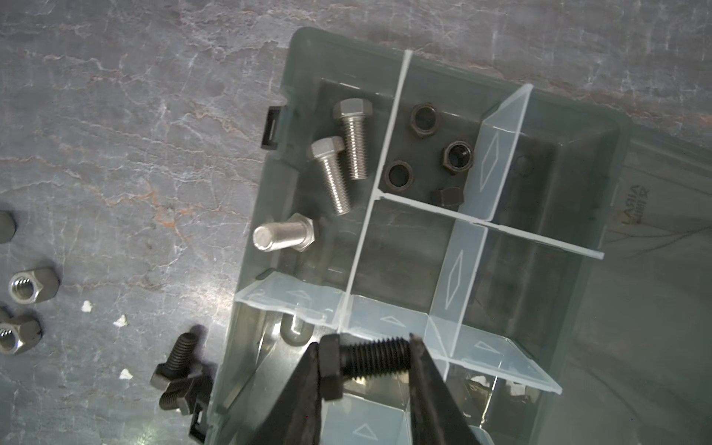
1. Distance from the spot at column 194, row 355 to the spot at column 656, row 108, in centimeters? Digits only.
39.1
2. Does the camera see the spot at column 458, row 326 at a greater distance than the spot at column 461, row 113?
no
3. The spot at column 472, row 343 vs the spot at column 142, row 232, which is nearer the lens?
spot at column 472, row 343
